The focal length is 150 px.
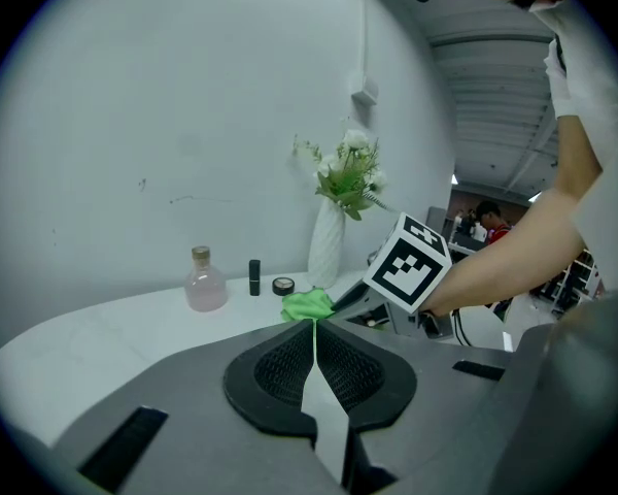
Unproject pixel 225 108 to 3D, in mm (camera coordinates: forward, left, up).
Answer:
(220, 165, 271)

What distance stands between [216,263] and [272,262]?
0.14 meters

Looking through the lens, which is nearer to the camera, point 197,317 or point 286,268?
point 197,317

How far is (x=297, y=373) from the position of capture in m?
0.08

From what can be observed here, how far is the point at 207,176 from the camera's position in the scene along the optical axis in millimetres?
254

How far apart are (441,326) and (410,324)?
64 millimetres

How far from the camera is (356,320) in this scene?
0.655ft

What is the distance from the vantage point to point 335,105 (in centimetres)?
34.4

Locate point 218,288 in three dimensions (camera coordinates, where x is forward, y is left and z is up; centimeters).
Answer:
(25.6, 16.3, -7.5)

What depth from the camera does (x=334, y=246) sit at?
0.32 meters

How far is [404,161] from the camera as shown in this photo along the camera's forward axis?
628mm

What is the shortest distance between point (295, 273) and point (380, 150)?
21.63 inches

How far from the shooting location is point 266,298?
0.30 metres

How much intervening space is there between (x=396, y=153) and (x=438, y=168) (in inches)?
32.97

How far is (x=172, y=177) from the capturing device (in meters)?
0.22

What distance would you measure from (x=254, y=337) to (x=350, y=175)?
0.927 feet

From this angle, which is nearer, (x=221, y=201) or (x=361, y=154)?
(x=361, y=154)

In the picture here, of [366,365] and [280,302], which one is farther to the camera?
[280,302]

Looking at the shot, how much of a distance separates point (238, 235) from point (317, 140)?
1.023ft

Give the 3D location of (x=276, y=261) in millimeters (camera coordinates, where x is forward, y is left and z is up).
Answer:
(405, 86, -37)

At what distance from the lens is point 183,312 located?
218 mm

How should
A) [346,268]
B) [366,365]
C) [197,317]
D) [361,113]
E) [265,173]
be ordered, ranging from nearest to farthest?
[366,365], [197,317], [265,173], [361,113], [346,268]

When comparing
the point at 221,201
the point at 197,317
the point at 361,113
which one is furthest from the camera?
the point at 361,113
